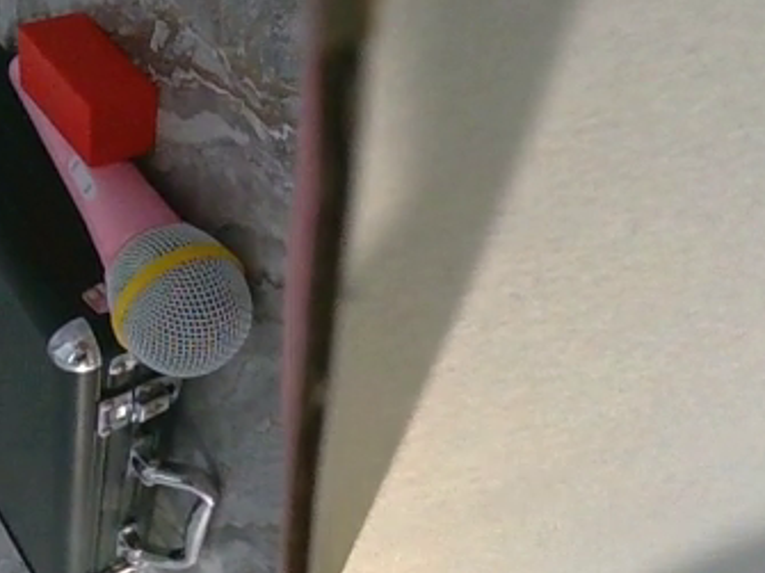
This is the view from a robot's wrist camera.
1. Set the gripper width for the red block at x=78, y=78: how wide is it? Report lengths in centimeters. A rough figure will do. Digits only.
4
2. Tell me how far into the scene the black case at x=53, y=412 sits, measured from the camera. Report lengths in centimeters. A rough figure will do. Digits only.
38
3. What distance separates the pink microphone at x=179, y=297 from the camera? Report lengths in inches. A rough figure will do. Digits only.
12
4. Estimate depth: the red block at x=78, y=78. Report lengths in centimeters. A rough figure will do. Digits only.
33
